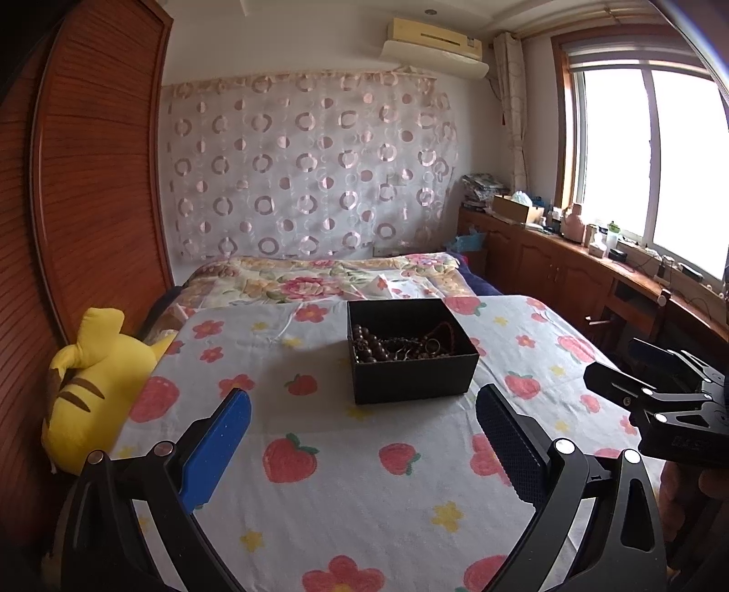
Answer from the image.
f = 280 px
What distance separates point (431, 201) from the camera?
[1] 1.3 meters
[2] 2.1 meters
2
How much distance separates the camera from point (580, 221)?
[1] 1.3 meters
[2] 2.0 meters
1
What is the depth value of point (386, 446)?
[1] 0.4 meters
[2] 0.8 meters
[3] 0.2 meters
3
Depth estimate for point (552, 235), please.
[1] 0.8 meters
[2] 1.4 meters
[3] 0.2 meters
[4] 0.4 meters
2
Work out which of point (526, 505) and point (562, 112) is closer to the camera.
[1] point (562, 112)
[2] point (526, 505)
2
